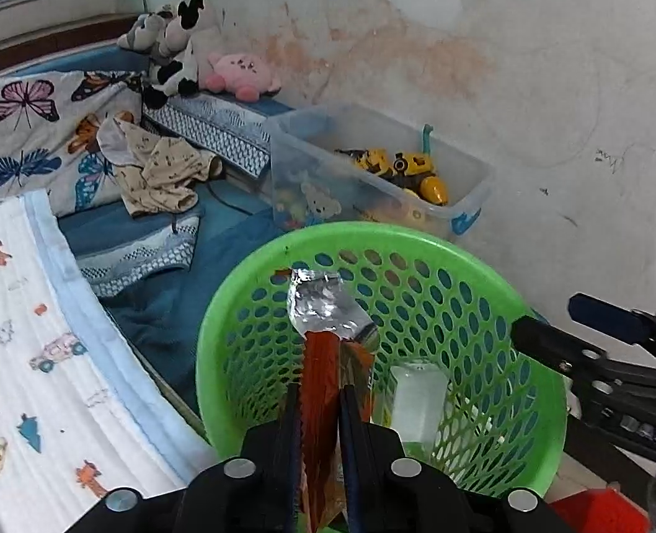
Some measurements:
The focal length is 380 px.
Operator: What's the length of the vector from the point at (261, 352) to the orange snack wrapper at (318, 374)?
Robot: ~23.4 cm
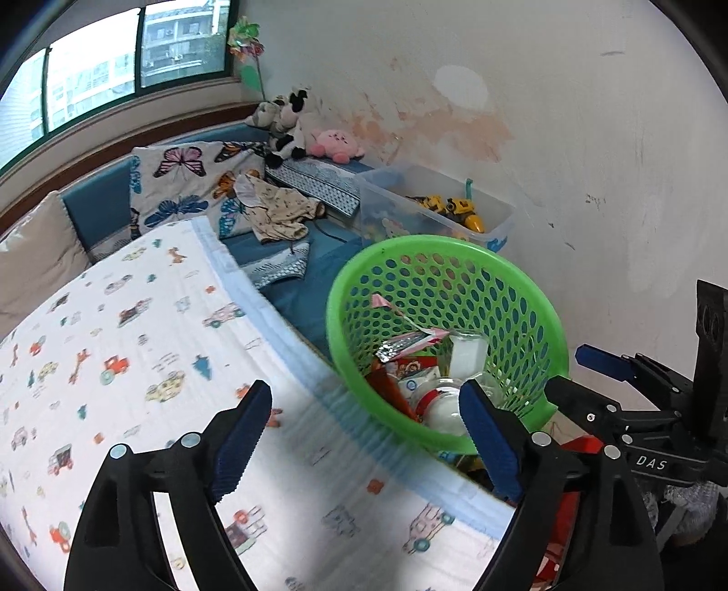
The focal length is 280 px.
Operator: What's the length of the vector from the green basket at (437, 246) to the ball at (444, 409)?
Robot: ~20.7 cm
